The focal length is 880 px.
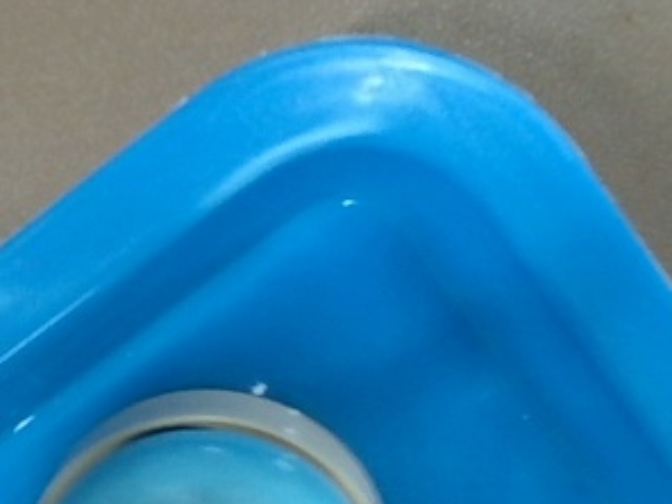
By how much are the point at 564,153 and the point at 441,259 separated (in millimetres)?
36

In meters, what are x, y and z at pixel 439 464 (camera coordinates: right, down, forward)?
(0.018, 0.038, 0.158)

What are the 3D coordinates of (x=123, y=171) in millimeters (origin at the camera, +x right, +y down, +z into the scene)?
(-29, -11, 119)

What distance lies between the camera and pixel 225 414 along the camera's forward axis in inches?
5.71

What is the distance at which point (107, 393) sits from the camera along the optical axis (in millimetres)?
153

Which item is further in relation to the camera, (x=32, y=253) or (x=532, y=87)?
(x=532, y=87)

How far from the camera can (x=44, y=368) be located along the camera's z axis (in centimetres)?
13.5

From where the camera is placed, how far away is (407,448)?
6.18 inches

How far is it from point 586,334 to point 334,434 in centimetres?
5.1

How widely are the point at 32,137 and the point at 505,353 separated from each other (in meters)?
0.09

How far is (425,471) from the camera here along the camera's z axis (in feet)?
0.52

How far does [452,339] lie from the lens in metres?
0.15

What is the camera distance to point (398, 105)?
0.386 ft

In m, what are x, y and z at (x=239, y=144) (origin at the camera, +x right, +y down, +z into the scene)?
(-0.013, -0.015, 0.119)

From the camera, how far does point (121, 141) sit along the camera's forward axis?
15.1 centimetres

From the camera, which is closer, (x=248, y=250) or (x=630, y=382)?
(x=630, y=382)

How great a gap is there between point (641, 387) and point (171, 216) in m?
0.07

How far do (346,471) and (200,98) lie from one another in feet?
0.22

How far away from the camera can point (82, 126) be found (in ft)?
0.49

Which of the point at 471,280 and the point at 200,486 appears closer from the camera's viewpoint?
the point at 200,486

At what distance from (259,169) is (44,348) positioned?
0.141 feet
